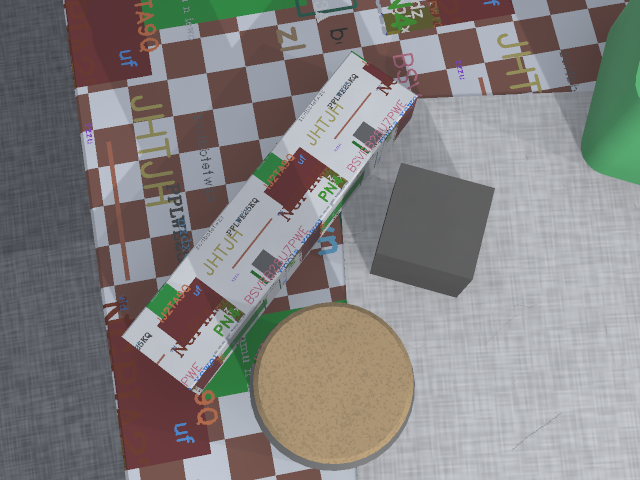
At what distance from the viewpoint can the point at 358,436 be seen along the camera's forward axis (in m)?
0.32

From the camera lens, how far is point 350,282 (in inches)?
18.66

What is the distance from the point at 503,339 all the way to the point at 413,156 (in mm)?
113

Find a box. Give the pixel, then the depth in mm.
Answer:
(272, 223), 444 mm

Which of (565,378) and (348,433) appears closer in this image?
(348,433)

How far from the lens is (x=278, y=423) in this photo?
32.4 cm

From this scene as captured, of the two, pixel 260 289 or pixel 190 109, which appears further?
pixel 190 109

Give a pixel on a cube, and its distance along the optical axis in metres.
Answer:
(432, 230), 0.431 metres

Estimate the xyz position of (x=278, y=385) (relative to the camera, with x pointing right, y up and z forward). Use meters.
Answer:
(-0.016, -0.055, 0.328)

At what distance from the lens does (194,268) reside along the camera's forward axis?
17.23 inches

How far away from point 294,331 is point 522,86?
0.25 m

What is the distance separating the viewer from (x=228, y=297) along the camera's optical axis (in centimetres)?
43.4

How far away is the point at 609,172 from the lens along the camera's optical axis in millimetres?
486

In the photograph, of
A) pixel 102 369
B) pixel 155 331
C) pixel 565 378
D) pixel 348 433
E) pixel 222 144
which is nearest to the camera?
pixel 348 433

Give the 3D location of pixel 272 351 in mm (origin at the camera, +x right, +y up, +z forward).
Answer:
(-18, -42, 331)

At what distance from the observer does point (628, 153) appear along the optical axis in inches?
17.96

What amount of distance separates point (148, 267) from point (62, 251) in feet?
3.10

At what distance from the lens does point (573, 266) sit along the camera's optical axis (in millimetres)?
478

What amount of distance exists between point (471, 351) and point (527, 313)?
37mm
